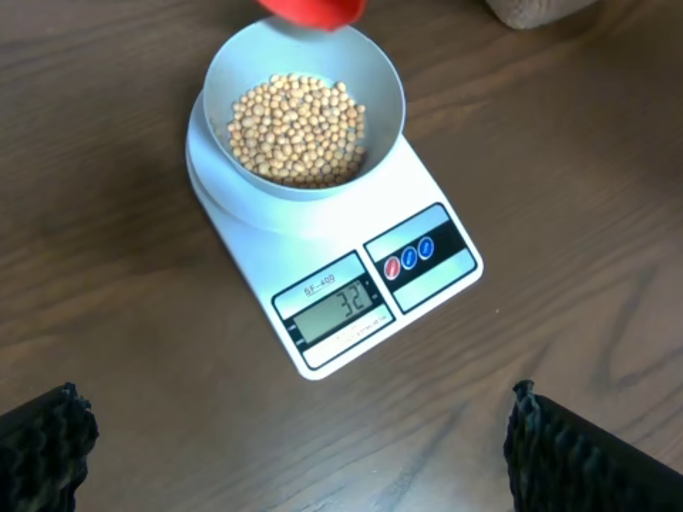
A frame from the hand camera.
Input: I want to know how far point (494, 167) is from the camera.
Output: Looking through the camera, point (494, 167) is about 38.0 cm away.
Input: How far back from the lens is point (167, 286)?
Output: The estimated depth of point (167, 286) from the camera is 30.9 cm.
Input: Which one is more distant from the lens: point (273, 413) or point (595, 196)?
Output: When point (273, 413) and point (595, 196) are compared by camera distance, the farther is point (595, 196).
